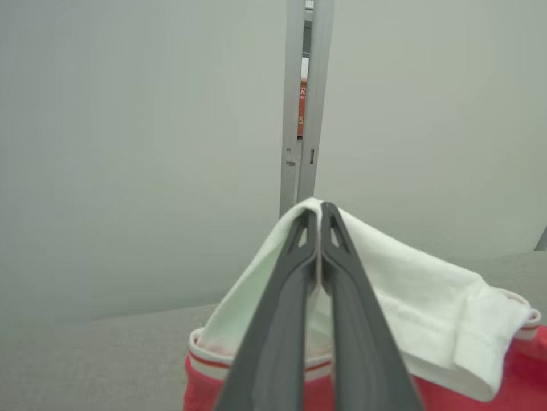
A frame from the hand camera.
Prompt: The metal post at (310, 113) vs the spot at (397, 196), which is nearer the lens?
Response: The metal post at (310, 113)

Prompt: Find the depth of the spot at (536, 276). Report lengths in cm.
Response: 44.4 centimetres

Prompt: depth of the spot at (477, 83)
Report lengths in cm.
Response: 58.9 centimetres

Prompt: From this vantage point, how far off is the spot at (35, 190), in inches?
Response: 22.0 inches

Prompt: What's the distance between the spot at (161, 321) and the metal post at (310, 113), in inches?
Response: 17.7 inches

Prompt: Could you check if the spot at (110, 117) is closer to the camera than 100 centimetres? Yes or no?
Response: Yes

